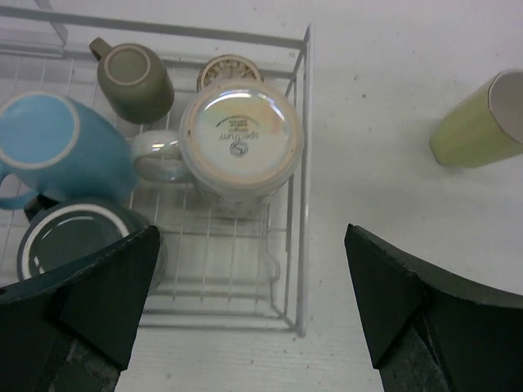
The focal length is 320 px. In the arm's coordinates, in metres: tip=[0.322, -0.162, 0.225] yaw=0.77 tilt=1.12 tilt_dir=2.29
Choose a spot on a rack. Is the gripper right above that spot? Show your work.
Rack: at (237, 273)
Spot straight below the gripper: (235, 272)
Error right in the image ≈ 0.002 m
Error up in the image ≈ -0.001 m
Image right, in the arm's axes = (cos(yaw), sin(yaw)) = (cos(0.77), sin(0.77)) = (0.718, 0.696)
Image up, in the arm's axes = (-sin(yaw), cos(yaw)) = (-0.696, 0.718)
Move = error right × image right + error up × image up = 0.002 × (0.718, 0.696) + (-0.001) × (-0.696, 0.718) = (0.002, 0.001) m
Goal = tip + move = (0.322, -0.162) + (0.002, 0.001) = (0.324, -0.161) m
Length of the move = √(0.002² + 0.001²) = 0.002 m
Lined up (within 0.02 m)? 0.002 < 0.02, so yes
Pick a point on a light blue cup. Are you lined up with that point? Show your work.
Light blue cup: at (59, 146)
Spot straight below the gripper: (235, 272)
Error right in the image ≈ -0.124 m
Error up in the image ≈ 0.074 m
Image right, in the arm's axes = (cos(yaw), sin(yaw)) = (cos(0.77), sin(0.77)) = (0.718, 0.696)
Image up, in the arm's axes = (-sin(yaw), cos(yaw)) = (-0.696, 0.718)
Move = error right × image right + error up × image up = -0.124 × (0.718, 0.696) + 0.074 × (-0.696, 0.718) = (-0.141, -0.033) m
Goal = tip + move = (0.322, -0.162) + (-0.141, -0.033) = (0.181, -0.195) m
Length of the move = √((-0.141)² + (-0.033)²) = 0.145 m
Lined up (within 0.02 m)? 0.145 ≥ 0.02, so no
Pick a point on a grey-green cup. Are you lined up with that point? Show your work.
Grey-green cup: at (135, 83)
Spot straight below the gripper: (235, 272)
Error right in the image ≈ -0.095 m
Error up in the image ≈ 0.156 m
Image right, in the arm's axes = (cos(yaw), sin(yaw)) = (cos(0.77), sin(0.77)) = (0.718, 0.696)
Image up, in the arm's axes = (-sin(yaw), cos(yaw)) = (-0.696, 0.718)
Move = error right × image right + error up × image up = -0.095 × (0.718, 0.696) + 0.156 × (-0.696, 0.718) = (-0.177, 0.046) m
Goal = tip + move = (0.322, -0.162) + (-0.177, 0.046) = (0.145, -0.116) m
Length of the move = √((-0.177)² + 0.046²) = 0.183 m
Lined up (within 0.02 m)? 0.183 ≥ 0.02, so no
